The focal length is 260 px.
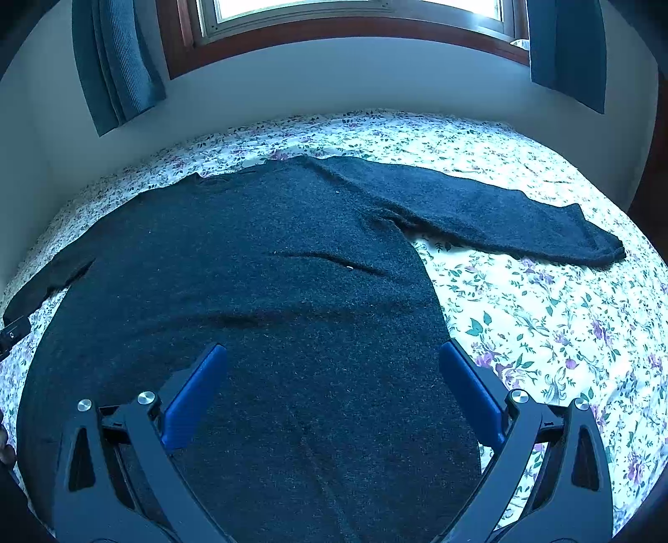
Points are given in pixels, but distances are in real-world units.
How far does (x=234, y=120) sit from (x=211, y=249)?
22.47 inches

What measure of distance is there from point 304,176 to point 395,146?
197 mm

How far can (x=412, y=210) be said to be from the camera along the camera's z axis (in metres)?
0.263

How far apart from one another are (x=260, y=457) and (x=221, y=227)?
0.842 feet

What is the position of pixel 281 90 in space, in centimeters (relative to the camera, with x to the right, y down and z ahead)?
(-14.4, -50.4, 57.6)

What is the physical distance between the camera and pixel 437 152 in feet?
1.359

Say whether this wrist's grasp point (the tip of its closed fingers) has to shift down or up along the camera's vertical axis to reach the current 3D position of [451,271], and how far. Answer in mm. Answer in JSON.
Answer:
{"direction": "up", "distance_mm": 38}

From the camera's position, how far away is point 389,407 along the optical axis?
140mm

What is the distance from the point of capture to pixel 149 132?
582 mm

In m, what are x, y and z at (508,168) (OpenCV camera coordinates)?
(0.326, -0.193, 0.371)

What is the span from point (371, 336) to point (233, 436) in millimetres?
117

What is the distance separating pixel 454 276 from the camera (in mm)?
216

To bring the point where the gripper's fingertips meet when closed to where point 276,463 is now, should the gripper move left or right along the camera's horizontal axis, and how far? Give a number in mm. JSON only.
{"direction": "left", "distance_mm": 34}

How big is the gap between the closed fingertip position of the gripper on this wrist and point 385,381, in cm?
5.2

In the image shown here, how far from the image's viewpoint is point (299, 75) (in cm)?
54.8

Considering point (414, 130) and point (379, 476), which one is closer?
point (379, 476)

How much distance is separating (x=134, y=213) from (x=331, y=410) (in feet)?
1.515

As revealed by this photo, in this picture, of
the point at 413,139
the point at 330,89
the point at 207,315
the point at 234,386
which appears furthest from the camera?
the point at 330,89

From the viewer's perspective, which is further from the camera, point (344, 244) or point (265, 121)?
point (265, 121)

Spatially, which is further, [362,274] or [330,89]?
[330,89]

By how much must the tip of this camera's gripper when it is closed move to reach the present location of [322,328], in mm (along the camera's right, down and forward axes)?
(-9, 4, 57)

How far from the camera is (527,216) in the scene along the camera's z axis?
26.5 centimetres

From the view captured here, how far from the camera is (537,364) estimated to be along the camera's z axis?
0.481ft

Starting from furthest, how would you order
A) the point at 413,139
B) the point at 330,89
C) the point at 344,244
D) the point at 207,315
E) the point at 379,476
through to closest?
the point at 330,89, the point at 413,139, the point at 344,244, the point at 207,315, the point at 379,476

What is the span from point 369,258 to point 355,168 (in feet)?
0.624

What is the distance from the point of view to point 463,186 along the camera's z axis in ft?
1.048

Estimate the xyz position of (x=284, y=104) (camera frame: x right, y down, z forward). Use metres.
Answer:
(-0.135, -0.473, 0.608)
